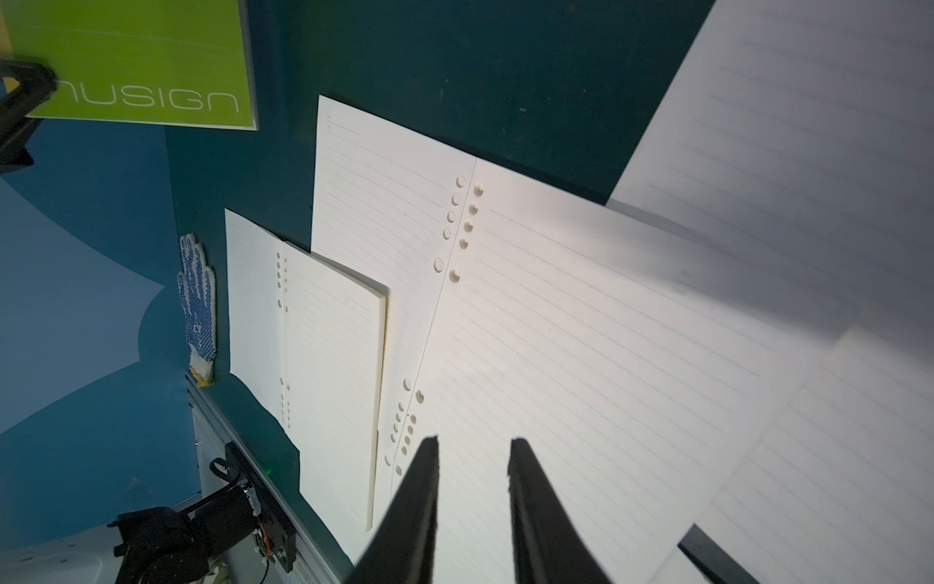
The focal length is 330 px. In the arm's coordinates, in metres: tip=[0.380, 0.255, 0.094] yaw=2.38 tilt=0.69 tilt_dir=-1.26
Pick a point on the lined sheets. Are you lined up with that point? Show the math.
Lined sheets: at (582, 329)
Going straight down, the gripper lands at: (564, 373)
Error right in the image ≈ 0.008 m
Error up in the image ≈ 0.022 m
Image right, in the arm's axes = (cos(yaw), sin(yaw)) = (cos(2.38), sin(2.38)) = (-0.724, 0.690)
Image up, in the arm's axes = (-sin(yaw), cos(yaw)) = (-0.690, -0.724)
Move = error right × image right + error up × image up = 0.008 × (-0.724, 0.690) + 0.022 × (-0.690, -0.724) = (-0.021, -0.010) m
Goal = tip + move = (0.380, 0.255) + (-0.021, -0.010) = (0.359, 0.245) m
Length of the move = √((-0.021)² + (-0.010)²) = 0.023 m
Lined up (within 0.02 m)? 0.023 ≥ 0.02, so no
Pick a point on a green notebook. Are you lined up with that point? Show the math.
Green notebook: at (141, 61)
Going straight down, the gripper lands at: (564, 373)
Error right in the image ≈ -0.277 m
Error up in the image ≈ 0.169 m
Image right, in the arm's axes = (cos(yaw), sin(yaw)) = (cos(2.38), sin(2.38)) = (-0.724, 0.690)
Image up, in the arm's axes = (-sin(yaw), cos(yaw)) = (-0.690, -0.724)
Move = error right × image right + error up × image up = -0.277 × (-0.724, 0.690) + 0.169 × (-0.690, -0.724) = (0.084, -0.313) m
Goal = tip + move = (0.380, 0.255) + (0.084, -0.313) = (0.464, -0.058) m
Length of the move = √(0.084² + (-0.313)²) = 0.324 m
Lined up (within 0.02 m)? 0.324 ≥ 0.02, so no
